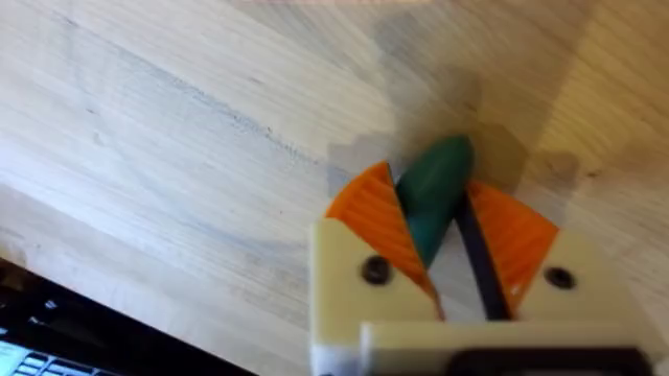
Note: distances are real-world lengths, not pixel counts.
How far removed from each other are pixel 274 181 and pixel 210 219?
5.4 cm

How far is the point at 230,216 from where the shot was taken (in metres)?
0.23

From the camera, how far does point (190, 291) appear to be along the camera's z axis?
0.885ft

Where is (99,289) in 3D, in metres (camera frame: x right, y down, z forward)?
(-0.172, 0.073, 0.283)

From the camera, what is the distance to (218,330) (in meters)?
0.28

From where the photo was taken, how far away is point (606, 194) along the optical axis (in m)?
0.17

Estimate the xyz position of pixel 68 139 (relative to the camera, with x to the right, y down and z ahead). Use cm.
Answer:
(-15.7, -3.1, 22.6)

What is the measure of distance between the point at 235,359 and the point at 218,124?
7.29 inches

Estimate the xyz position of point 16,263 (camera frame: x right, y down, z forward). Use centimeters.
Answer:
(-24.0, 5.5, 29.0)

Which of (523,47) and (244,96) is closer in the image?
(523,47)

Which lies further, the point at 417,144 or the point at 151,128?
the point at 151,128

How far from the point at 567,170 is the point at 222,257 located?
0.661 feet

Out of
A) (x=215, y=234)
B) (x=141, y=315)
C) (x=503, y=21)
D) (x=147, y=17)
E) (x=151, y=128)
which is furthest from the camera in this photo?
(x=141, y=315)

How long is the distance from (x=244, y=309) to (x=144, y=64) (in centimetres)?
16.8

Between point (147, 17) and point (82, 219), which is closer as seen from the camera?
point (147, 17)

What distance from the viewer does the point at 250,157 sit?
0.21m

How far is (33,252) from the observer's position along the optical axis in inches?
11.15

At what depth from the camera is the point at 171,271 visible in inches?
10.39

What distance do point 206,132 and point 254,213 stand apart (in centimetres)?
5.5

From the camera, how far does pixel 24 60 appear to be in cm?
20.7

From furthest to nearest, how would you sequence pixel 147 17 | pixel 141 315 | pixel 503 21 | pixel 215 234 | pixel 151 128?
pixel 141 315 → pixel 215 234 → pixel 151 128 → pixel 147 17 → pixel 503 21

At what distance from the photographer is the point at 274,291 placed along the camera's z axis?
254 mm

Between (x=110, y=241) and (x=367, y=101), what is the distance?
205 millimetres
